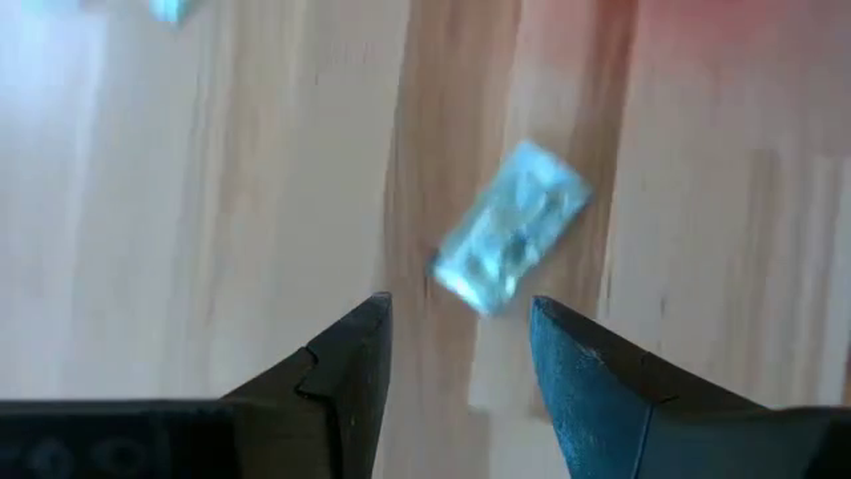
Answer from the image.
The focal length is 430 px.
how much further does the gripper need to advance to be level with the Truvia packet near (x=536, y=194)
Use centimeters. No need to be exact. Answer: about 6 centimeters
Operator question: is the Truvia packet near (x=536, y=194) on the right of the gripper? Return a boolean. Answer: true
